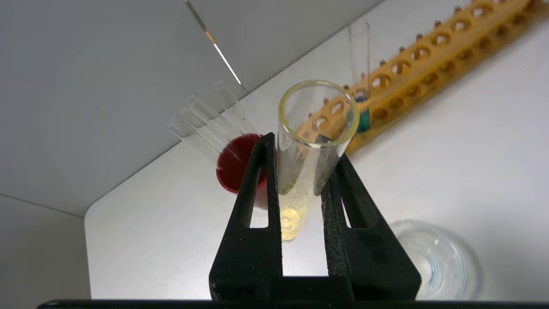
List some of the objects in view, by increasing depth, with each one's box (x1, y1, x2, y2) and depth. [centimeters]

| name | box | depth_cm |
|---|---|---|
| red cup | [216, 134, 266, 194] | 37.1 |
| glass test tube | [212, 81, 257, 135] | 51.6 |

